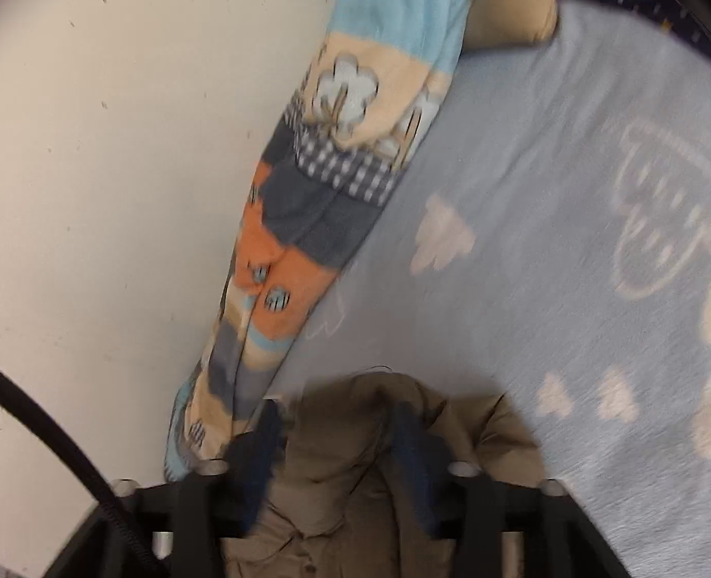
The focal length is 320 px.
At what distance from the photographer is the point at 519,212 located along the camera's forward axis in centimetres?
21.3

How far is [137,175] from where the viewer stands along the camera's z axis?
718 mm

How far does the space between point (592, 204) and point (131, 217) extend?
1067 millimetres

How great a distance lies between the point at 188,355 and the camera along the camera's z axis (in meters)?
1.198

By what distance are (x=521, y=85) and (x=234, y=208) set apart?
828 millimetres

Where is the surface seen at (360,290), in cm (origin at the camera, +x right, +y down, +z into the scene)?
(0.7, 0.2, 39.6)

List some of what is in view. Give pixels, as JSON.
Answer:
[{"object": "tan pillow", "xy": [510, 19]}, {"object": "jacket", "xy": [367, 485]}]

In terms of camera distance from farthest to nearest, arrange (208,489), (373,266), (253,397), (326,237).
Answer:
(253,397), (326,237), (373,266), (208,489)

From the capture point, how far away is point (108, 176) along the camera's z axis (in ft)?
2.244

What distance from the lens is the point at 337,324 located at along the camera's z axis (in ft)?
1.382

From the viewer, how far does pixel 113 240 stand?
2.657ft

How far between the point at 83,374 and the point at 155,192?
86.9 cm

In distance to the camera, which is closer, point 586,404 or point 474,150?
point 586,404

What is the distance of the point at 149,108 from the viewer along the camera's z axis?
0.613 meters

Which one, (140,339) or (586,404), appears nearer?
(586,404)

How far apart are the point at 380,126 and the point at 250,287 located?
0.338 meters

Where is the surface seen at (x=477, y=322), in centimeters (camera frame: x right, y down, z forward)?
(9.1, 2.3, 22.2)

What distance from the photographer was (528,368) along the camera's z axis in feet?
0.559
